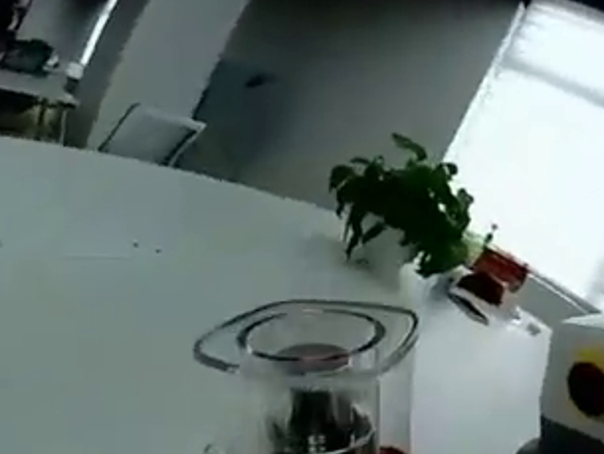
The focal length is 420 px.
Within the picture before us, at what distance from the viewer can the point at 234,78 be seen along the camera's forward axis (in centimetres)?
350.9

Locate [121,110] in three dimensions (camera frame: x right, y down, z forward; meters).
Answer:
(-1.183, -0.808, 2.518)

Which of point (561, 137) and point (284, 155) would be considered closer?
point (561, 137)

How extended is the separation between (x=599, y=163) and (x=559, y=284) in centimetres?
75.0

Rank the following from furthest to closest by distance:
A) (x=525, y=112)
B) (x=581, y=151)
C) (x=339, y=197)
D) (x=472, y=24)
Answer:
(x=472, y=24) > (x=525, y=112) > (x=581, y=151) > (x=339, y=197)

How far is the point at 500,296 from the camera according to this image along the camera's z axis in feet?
4.474

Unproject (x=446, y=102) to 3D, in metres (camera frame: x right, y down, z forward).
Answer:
(0.903, -0.828, 2.494)

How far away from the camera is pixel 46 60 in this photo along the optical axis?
3120 mm

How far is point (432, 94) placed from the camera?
2.552 m

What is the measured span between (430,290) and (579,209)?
1509 mm

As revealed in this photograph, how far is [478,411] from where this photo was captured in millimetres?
495

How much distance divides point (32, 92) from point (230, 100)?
72.12 inches

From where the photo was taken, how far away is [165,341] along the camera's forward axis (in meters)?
0.365

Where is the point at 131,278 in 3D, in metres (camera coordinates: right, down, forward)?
(-0.197, 0.054, 0.453)

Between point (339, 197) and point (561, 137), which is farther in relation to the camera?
point (561, 137)

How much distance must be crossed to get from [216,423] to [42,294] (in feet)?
0.693

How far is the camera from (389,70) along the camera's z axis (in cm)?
274.0

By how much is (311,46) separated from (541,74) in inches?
68.19

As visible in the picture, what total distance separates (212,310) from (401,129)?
2409 mm

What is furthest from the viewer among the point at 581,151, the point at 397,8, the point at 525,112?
the point at 397,8

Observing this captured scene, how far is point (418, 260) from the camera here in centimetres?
109.7

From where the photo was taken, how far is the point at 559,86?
2.110m

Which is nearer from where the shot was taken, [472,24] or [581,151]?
[581,151]
